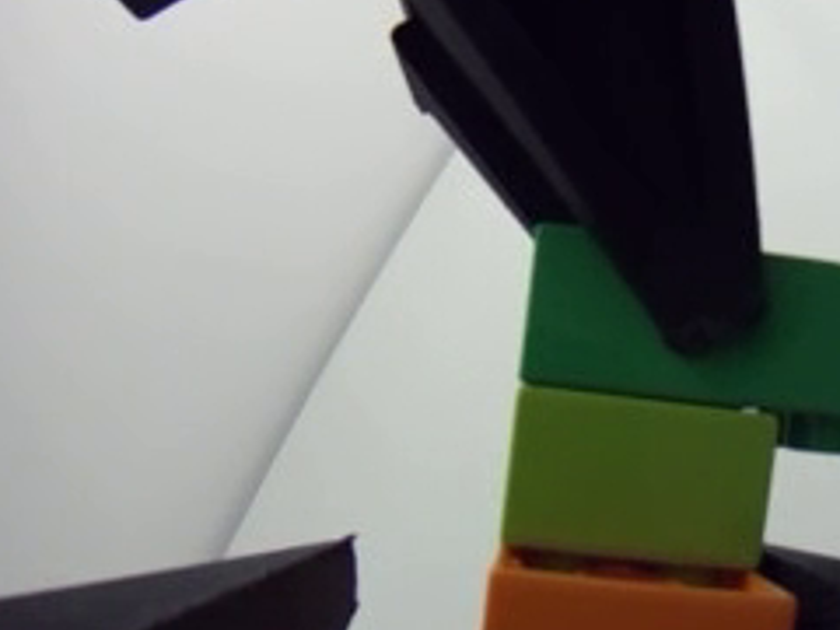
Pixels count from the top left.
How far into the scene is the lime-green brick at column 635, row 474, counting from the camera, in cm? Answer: 8.8 cm
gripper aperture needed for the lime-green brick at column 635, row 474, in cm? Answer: 1.8 cm
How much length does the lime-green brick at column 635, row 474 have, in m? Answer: 0.029 m
